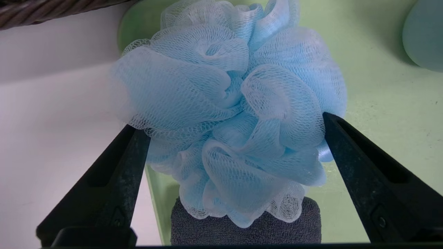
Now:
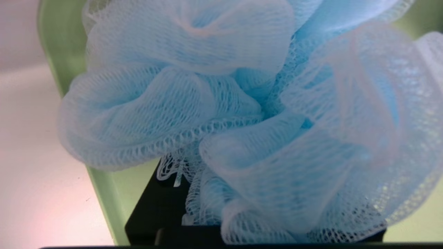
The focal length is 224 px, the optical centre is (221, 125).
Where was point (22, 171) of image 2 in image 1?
[81, 145]
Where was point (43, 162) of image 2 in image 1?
[99, 138]
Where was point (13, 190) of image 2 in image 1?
[73, 161]
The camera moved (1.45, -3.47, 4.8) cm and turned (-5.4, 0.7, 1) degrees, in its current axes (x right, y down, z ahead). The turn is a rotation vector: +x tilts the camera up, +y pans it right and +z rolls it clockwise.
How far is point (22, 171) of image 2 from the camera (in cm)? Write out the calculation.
Same point in image 1: (81, 145)
Lens distortion: small
With the camera's turn undone = (81, 145) rotated by (5.4, -0.7, -1) degrees = (78, 126)
Shift in x = 78 − 22 = 56 px
Pixels from centre = 78 − 221 = -143 px
Depth = (focal length × move right − pixels from centre × move ahead) / shift = (224 × 1.45 − (-143) × 4.8) / 56 = (324.8 − (-686.4)) / 56 = 1011.2 / 56 = 18.1 cm
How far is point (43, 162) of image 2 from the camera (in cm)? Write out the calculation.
Same point in image 1: (99, 138)
Lens distortion: small
With the camera's turn undone = (99, 138) rotated by (5.4, -0.7, -1) degrees = (96, 119)
Shift in x = 96 − 43 = 53 px
Pixels from centre = 96 − 221 = -125 px
Depth = (focal length × move right − pixels from centre × move ahead) / shift = (224 × 1.45 − (-125) × 4.8) / 53 = (324.8 − (-600)) / 53 = 924.8 / 53 = 17.4 cm
